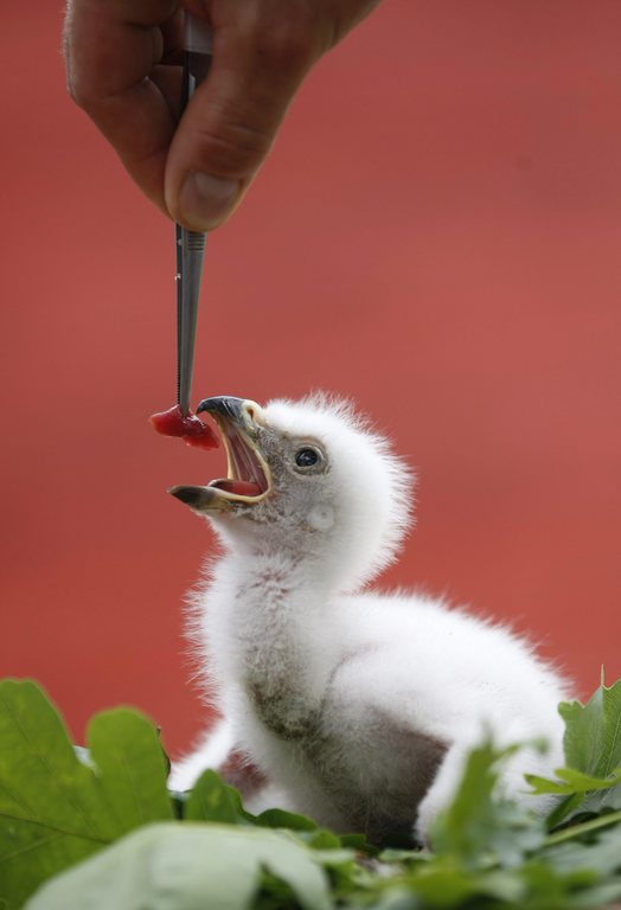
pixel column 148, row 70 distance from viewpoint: 22.2 inches
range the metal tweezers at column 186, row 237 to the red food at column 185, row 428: 2.3 inches
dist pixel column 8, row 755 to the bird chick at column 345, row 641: 5.3 inches
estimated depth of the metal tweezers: 20.4 inches
